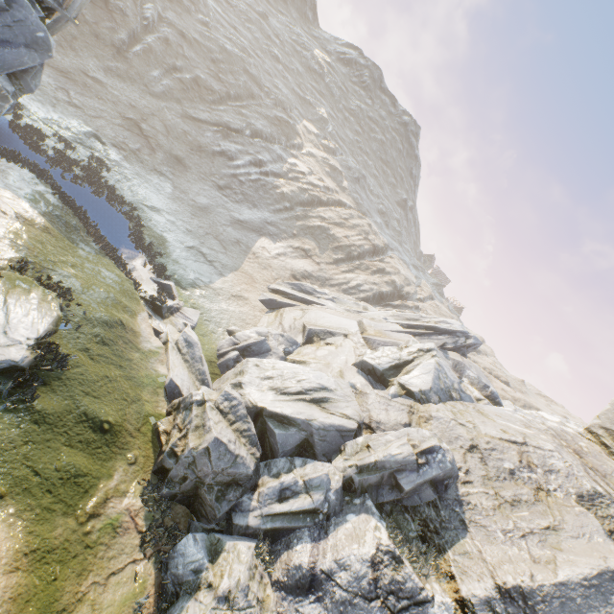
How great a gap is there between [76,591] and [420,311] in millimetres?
39976

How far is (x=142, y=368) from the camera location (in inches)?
460

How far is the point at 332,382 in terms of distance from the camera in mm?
15531

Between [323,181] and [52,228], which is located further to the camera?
[323,181]

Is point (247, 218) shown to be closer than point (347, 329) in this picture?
No

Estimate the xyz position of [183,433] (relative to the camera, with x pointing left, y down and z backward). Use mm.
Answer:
(3959, 4052, -9859)

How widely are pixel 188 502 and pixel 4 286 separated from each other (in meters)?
8.37

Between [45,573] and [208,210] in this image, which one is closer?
[45,573]

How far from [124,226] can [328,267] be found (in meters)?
21.4

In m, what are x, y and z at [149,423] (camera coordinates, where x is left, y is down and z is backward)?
(5.37, 3.97, -10.45)

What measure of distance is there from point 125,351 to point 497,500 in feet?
48.2

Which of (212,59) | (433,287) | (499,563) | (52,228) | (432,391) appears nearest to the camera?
(499,563)

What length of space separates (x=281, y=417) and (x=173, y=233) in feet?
53.8

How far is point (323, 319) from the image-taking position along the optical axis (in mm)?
23250

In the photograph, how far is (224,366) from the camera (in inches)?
646

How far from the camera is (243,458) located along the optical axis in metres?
9.84

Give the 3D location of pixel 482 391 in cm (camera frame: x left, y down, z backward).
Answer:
(-1073, 520, -1881)

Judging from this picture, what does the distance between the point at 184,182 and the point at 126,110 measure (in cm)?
689

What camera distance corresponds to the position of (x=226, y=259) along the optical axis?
25.1 m

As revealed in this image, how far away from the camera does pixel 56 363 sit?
8352mm

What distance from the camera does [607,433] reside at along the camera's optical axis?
48.4ft

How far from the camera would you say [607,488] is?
12062 millimetres

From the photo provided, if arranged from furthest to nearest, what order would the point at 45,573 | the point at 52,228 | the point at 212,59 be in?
1. the point at 212,59
2. the point at 52,228
3. the point at 45,573
